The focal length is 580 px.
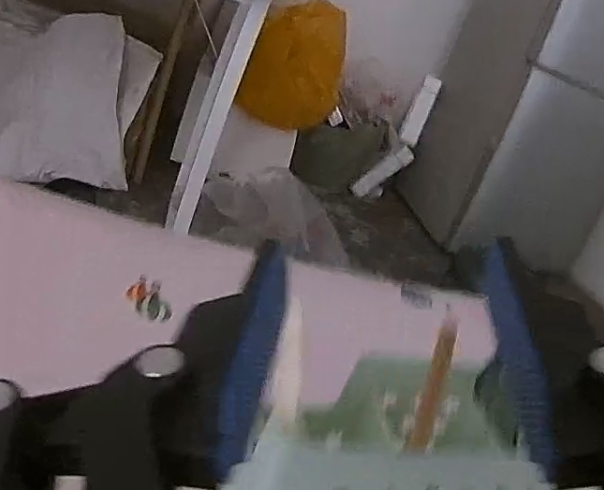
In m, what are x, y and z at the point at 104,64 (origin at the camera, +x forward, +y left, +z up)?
(1.400, 0.531, 0.445)

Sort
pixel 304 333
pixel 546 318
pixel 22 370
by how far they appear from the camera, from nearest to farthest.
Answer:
pixel 546 318, pixel 22 370, pixel 304 333

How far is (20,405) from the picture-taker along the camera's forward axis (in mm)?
84

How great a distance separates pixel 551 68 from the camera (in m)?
1.70

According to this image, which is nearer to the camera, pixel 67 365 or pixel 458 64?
pixel 67 365

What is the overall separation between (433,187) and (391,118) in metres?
0.32

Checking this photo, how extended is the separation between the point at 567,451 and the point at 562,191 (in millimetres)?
2099

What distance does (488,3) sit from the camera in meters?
1.98

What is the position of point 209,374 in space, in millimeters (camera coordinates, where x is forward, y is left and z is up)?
(92, 15, -21)

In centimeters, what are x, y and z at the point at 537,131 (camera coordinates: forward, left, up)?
(180.7, -79.4, 36.9)

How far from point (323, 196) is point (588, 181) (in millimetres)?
999

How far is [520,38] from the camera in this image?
177.3cm

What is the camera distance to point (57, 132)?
139.4 centimetres

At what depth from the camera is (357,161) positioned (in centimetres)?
209.6

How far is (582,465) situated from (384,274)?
5.526 feet

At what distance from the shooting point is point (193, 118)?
1711 millimetres

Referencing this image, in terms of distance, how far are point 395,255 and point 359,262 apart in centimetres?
18.6

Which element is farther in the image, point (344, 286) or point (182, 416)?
point (344, 286)

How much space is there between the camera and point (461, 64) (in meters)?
2.09

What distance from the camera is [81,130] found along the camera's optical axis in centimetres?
142.4

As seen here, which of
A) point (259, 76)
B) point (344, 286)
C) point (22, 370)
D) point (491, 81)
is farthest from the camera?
point (491, 81)

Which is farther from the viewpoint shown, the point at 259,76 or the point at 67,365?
the point at 259,76

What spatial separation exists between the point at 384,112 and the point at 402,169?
0.982ft
